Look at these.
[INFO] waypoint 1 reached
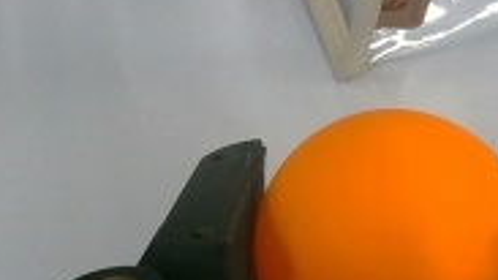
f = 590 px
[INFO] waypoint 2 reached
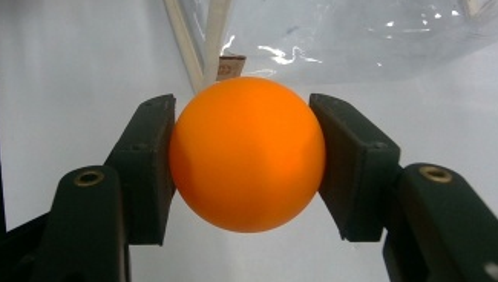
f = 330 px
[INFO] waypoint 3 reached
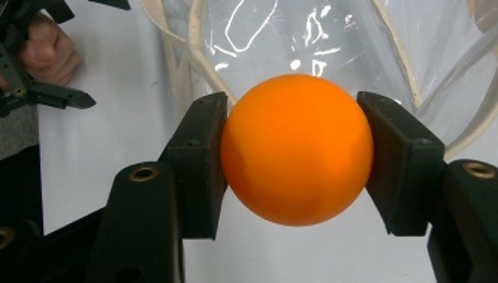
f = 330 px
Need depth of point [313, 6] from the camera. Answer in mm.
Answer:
363 mm
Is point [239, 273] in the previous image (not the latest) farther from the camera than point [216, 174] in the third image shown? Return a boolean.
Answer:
True
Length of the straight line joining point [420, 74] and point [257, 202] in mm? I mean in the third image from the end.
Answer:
148 mm
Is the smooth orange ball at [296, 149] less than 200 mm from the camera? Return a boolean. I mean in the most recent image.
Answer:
True
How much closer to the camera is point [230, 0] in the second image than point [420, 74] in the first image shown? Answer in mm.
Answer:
75 mm
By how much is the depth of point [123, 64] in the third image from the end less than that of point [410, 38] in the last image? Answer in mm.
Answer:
85 mm
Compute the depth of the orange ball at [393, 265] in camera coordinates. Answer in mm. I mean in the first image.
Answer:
80 mm
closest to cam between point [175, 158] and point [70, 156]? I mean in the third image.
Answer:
Point [175, 158]
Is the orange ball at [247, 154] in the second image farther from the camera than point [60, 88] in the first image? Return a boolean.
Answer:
False
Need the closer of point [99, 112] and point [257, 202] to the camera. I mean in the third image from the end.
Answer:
Point [257, 202]
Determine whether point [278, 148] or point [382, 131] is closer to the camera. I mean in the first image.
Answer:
Point [382, 131]
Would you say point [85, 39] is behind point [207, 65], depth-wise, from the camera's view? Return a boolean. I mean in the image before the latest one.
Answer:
True
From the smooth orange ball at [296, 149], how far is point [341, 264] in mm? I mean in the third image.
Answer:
253 mm
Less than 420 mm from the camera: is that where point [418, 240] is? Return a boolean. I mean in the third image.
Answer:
True
